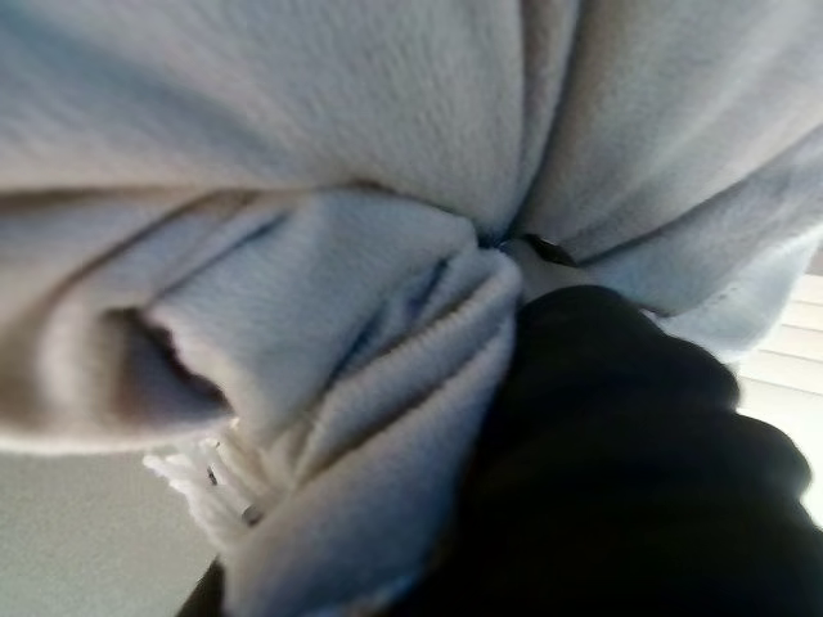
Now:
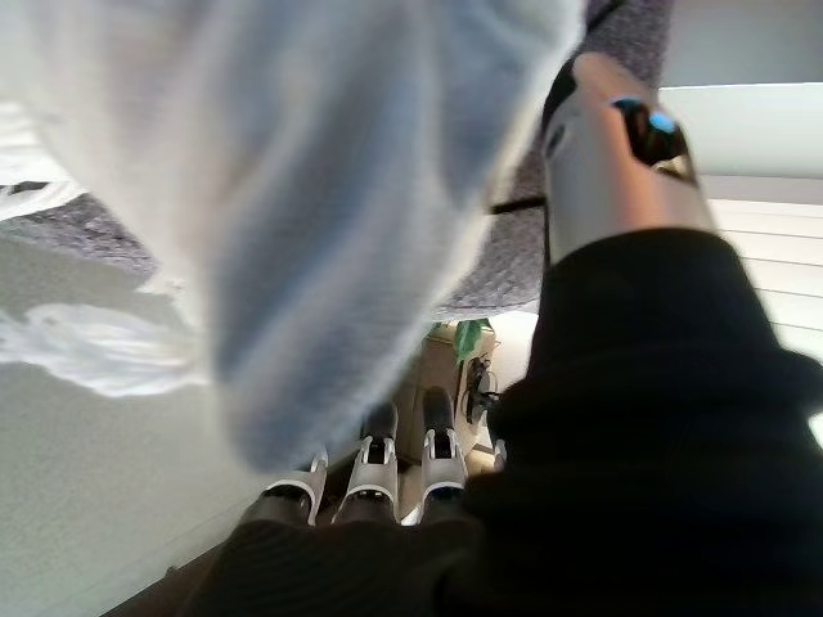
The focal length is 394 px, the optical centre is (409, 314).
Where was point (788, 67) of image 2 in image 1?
out of view
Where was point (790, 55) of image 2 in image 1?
out of view
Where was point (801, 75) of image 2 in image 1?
out of view
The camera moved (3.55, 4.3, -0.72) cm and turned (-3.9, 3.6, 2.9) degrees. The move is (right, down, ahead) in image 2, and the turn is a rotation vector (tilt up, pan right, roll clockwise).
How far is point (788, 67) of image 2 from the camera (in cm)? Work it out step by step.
Same point in image 1: out of view, so can't triangulate
Depth by eye: about 57.8 cm
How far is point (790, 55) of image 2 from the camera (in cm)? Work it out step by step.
Same point in image 1: out of view, so can't triangulate
Depth by eye: about 57.6 cm
